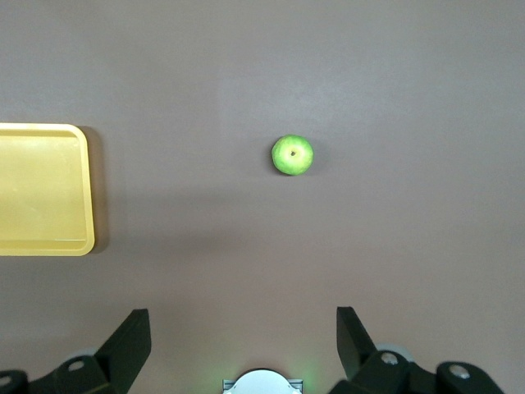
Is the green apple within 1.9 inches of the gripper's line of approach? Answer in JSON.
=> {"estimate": false}
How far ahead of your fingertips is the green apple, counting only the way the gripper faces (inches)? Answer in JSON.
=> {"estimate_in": 16.9}
